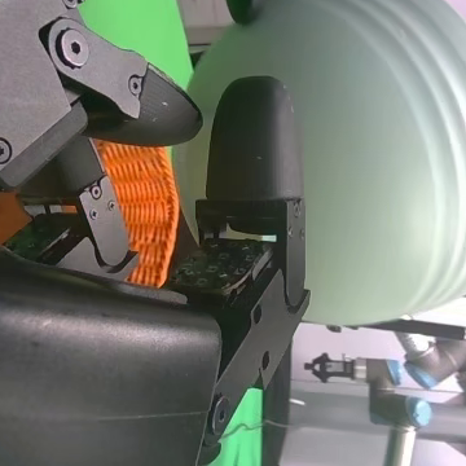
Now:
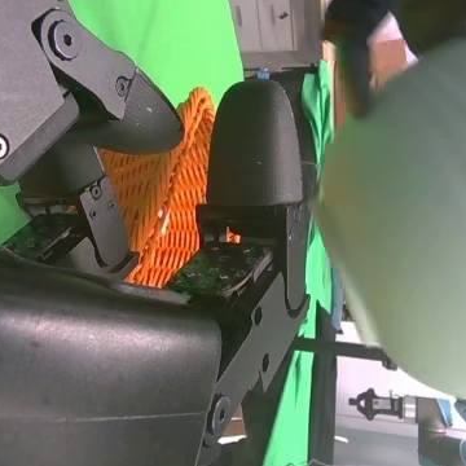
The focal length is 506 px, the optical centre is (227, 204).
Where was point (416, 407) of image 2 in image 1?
[366, 368]
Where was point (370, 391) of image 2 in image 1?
[324, 356]
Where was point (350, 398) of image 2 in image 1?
[305, 363]
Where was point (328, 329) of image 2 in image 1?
hidden
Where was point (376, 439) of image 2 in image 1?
[329, 400]
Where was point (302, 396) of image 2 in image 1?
hidden
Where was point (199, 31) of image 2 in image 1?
[139, 8]
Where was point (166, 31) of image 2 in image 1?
[102, 9]
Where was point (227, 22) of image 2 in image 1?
out of view
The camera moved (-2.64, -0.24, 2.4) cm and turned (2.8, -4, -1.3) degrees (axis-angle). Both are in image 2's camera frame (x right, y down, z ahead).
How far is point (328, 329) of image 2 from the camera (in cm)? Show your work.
Match in image 1: hidden, so can't triangulate
Estimated depth ~ 123.9 cm
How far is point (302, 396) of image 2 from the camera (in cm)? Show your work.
Match in image 1: hidden, so can't triangulate
Estimated depth ~ 92.8 cm
